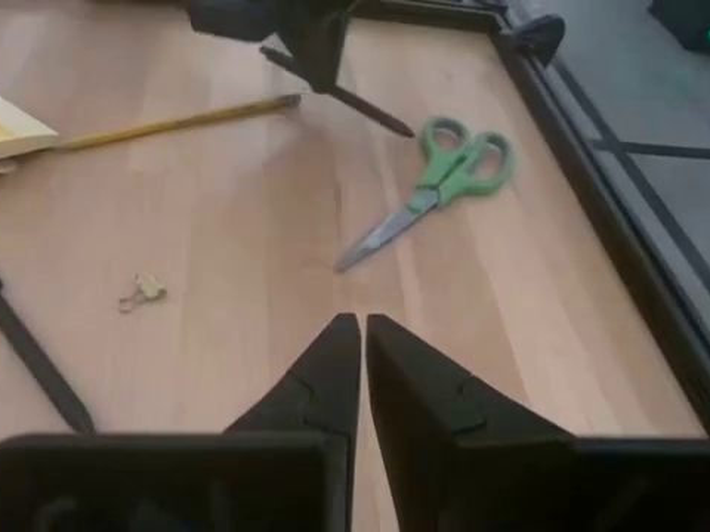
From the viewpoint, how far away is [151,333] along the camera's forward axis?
24.4 centimetres

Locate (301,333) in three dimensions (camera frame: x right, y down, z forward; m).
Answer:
(-0.030, 0.037, 0.264)

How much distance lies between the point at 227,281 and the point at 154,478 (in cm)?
24.7

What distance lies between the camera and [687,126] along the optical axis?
217.1cm

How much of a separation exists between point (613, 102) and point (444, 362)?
8.145 feet

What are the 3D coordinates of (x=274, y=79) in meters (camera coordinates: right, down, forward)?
(-0.069, -0.160, 0.404)

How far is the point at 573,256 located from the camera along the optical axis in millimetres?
348

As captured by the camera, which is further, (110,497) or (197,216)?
(197,216)

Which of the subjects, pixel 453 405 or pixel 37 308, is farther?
pixel 37 308

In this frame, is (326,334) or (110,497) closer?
(110,497)

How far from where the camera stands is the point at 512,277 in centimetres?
32.3

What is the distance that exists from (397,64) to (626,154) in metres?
1.826

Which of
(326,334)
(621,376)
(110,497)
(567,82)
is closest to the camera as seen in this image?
(110,497)

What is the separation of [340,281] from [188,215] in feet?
0.345

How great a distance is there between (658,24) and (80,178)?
3.393 meters

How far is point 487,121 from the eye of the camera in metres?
0.428

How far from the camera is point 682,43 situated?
2.684 m

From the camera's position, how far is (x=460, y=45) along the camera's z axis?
50.4cm

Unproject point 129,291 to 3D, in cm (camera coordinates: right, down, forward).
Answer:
(-12.5, 1.4, 25.5)

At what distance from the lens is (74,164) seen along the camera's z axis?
301 mm

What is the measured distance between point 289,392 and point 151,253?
235mm

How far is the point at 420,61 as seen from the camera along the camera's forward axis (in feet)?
1.535

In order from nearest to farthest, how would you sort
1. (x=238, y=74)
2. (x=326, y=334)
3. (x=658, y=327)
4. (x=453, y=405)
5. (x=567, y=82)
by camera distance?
(x=453, y=405) → (x=326, y=334) → (x=658, y=327) → (x=238, y=74) → (x=567, y=82)
